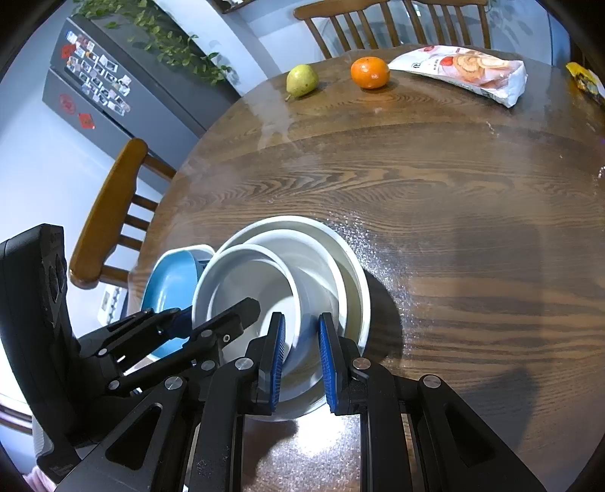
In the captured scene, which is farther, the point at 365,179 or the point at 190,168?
the point at 190,168

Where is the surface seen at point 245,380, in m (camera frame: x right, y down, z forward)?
(-0.019, 0.042, 0.071)

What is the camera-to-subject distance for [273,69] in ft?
3.42

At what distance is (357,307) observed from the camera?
129 mm

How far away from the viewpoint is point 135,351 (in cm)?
11.6

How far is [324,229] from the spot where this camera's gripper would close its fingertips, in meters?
0.06

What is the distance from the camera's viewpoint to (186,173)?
430mm

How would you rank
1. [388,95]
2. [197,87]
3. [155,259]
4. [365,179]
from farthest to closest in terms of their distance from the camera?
[197,87], [155,259], [388,95], [365,179]

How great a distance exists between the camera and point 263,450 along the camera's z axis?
0.520 ft

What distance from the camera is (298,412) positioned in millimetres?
113

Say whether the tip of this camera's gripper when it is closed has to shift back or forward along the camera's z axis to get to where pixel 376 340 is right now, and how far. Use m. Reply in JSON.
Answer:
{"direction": "forward", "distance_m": 0.033}

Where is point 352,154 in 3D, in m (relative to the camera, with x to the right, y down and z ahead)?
(0.060, -0.120, 0.243)

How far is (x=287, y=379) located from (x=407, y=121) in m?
0.29

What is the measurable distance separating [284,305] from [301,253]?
0.137 feet

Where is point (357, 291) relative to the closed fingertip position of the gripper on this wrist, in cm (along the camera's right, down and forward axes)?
(3.2, -1.8, 0.2)

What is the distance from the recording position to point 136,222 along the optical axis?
1.585 ft

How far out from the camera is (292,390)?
0.395 ft

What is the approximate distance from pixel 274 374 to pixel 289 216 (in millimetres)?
113

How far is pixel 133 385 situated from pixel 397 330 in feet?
0.56

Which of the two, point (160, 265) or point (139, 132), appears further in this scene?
point (139, 132)

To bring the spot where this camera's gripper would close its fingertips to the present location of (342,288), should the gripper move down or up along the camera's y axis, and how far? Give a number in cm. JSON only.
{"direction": "up", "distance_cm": 2.1}

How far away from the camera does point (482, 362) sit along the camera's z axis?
4.64 inches

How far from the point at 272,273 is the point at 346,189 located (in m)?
0.13

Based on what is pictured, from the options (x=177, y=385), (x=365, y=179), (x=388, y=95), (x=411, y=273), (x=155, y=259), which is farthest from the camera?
(x=155, y=259)

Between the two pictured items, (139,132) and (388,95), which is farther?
(139,132)

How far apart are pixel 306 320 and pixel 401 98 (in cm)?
32.1

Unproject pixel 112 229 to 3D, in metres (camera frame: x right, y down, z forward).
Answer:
(-0.436, -0.070, 0.412)
